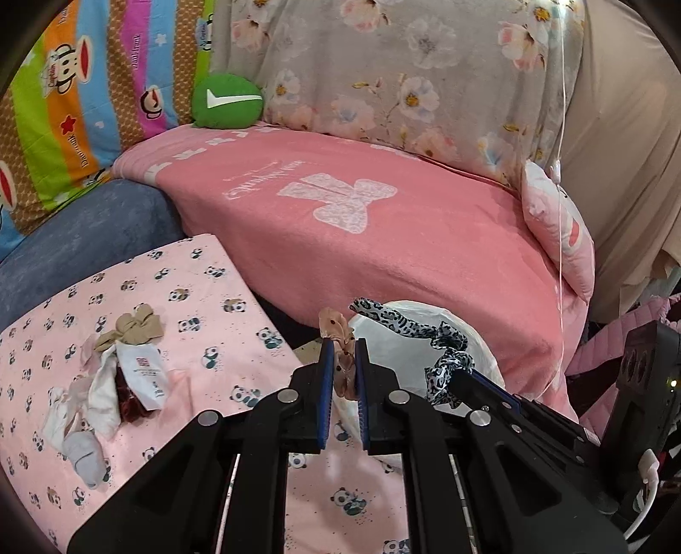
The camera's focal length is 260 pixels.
Tell me the distance between the surface at 301,204 and the surface at 459,84. Report lengths in centimetres. Roughly is fine. Answer in JSON. Answer: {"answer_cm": 71}
Tell me the distance between the surface at 148,177 and the surface at 303,242. Report lengths in centimetres. Roughly is fine. Answer in JSON. Answer: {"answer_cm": 59}
Tell me the distance between the surface at 444,282 and the surface at 158,252. Report lengths in centimetres. Roughly is fine. Answer in JSON. Answer: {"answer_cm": 53}
Find the distance between the surface at 148,177 and the camera. Report lengths in centimetres. Roughly is fine. Answer in JSON. Answer: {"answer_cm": 59}
what depth is the surface at 303,242 at
Report lengths in centimetres. Roughly is fine. Answer in JSON. Answer: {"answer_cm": 47}
